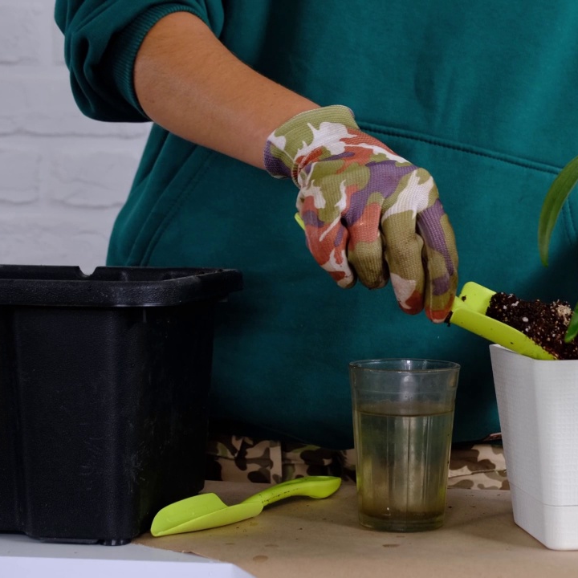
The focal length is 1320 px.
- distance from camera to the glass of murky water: 90 cm
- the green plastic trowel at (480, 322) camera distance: 90 cm
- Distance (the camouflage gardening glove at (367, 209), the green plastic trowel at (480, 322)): 11 cm
